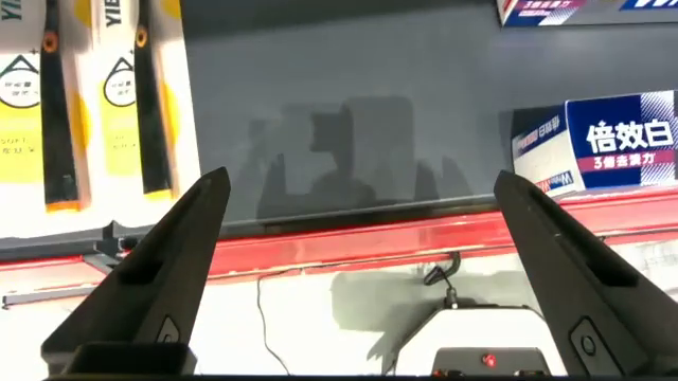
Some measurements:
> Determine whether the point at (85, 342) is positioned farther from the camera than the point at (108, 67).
no
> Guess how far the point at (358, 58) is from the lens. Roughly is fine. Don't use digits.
twenty-four centimetres
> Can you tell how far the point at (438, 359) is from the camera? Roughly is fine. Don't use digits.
eighty centimetres
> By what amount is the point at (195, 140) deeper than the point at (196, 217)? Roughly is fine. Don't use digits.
twelve centimetres
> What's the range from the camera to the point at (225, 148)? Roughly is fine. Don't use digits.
twenty-three centimetres
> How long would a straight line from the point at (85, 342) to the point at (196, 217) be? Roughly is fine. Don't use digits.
four centimetres
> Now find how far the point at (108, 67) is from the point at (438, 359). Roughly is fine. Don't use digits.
eighty-three centimetres
